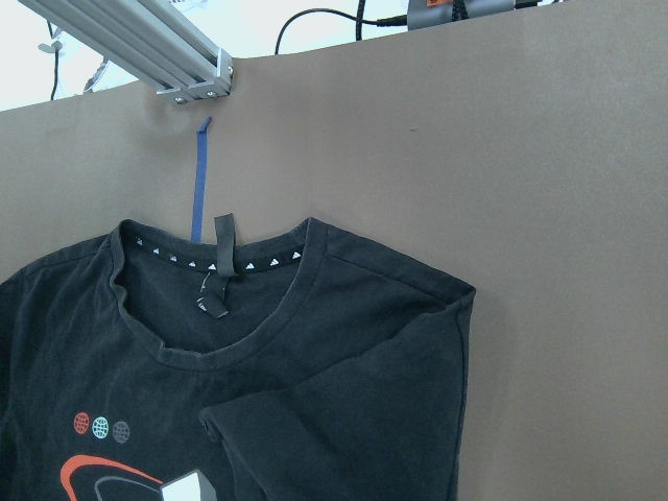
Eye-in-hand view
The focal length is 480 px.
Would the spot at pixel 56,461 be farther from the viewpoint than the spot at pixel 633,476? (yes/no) yes
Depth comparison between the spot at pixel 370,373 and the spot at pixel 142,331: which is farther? the spot at pixel 142,331
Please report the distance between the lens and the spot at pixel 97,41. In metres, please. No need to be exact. approximately 0.34 m
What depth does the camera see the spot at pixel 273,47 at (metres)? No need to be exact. approximately 0.51 m
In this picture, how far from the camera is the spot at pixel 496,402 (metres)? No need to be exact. approximately 0.31 m
